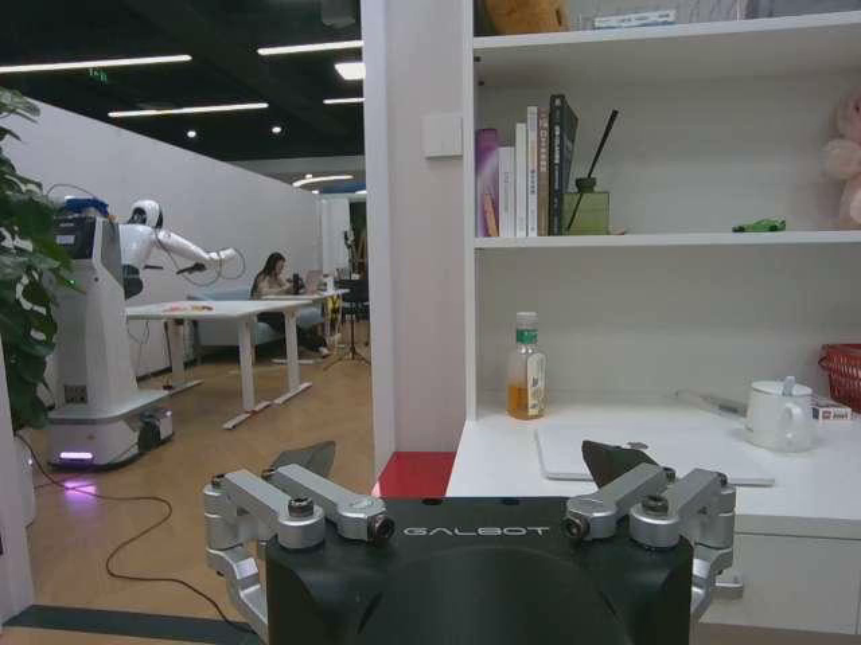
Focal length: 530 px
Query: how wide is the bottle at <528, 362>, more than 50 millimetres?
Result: Yes
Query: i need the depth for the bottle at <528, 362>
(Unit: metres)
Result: Roughly 0.992 metres.
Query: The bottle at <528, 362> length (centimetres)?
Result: Roughly 20.5 centimetres at its longest.
